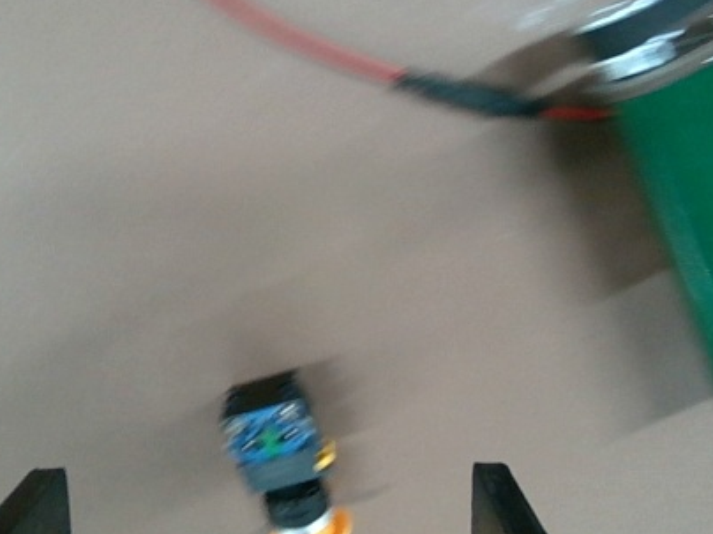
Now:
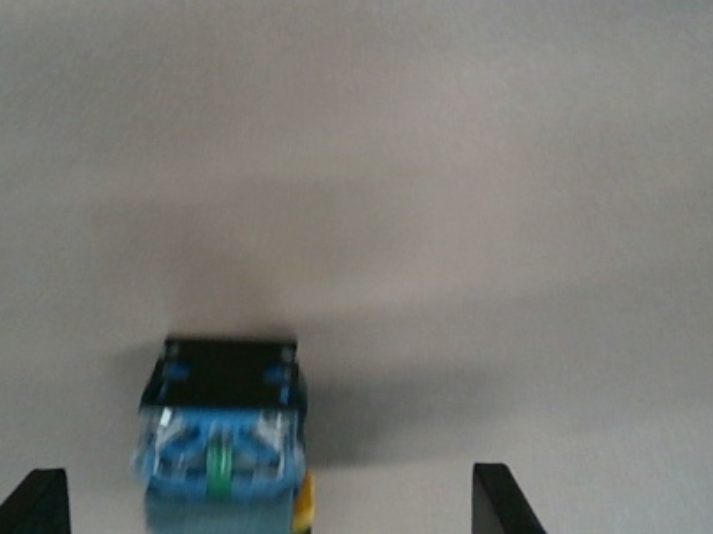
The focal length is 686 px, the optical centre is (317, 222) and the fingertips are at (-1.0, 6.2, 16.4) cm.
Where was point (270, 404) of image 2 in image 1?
[287, 399]
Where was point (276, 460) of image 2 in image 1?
[295, 427]
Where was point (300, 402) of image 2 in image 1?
[303, 396]
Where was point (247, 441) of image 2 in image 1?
[278, 421]
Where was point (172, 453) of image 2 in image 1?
[243, 440]
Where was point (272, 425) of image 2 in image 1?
[289, 408]
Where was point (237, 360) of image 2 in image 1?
[266, 385]
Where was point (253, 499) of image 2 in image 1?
[291, 451]
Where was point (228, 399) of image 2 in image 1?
[263, 402]
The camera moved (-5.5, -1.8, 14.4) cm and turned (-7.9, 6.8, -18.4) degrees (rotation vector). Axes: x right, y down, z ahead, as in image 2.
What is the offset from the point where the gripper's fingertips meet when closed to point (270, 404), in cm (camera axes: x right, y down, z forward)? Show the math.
Match in image 1: (287, 399)
Lens distortion: small
Without the rotation = (287, 399) rotated by (7.9, -6.8, 18.4) degrees = (168, 273)
Parallax in y = 273 - 404 = -131 px
Pixels from centre = 273 - 222 = 51 px
Depth = (focal length * move down - pixels from centre * move ahead) / parallax = (686 * (-1.8) - 51 * 14.4) / (-131) = (-1234.8 - 734.4) / (-131) = -1969.2 / (-131) = 15.0 cm
Right of the camera = (x - centre x) * depth / focal length = (270 - 317) * 15.0 / 686 = -1.0 cm
Down from the camera = (y - centre y) * depth / focal length = (404 - 222) * 15.0 / 686 = 4.0 cm
Offset = (right, down, depth) - fingertips = (-1.0, 4.0, 15.0) - (-1.0, 6.2, 16.4) = (0.0, -2.2, -1.4) cm
Is that point where the fingertips would close? no
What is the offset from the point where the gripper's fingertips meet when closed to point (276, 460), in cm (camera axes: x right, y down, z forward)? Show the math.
Match in image 1: (295, 427)
Lens distortion: small
Without the rotation = (295, 427) rotated by (7.9, -6.8, 18.4) degrees = (168, 301)
Parallax in y = 301 - 460 = -159 px
Pixels from centre = 301 - 222 = 79 px
Depth = (focal length * move down - pixels from centre * move ahead) / parallax = (686 * (-1.8) - 79 * 14.4) / (-159) = (-1234.8 - 1137.6) / (-159) = -2372.4 / (-159) = 14.9 cm
Right of the camera = (x - centre x) * depth / focal length = (276 - 317) * 14.9 / 686 = -0.9 cm
Down from the camera = (y - centre y) * depth / focal length = (460 - 222) * 14.9 / 686 = 5.2 cm
Offset = (right, down, depth) - fingertips = (-0.9, 5.2, 14.9) - (-1.0, 6.2, 16.4) = (0.1, -1.0, -1.5) cm
Is that point where the fingertips would close? maybe
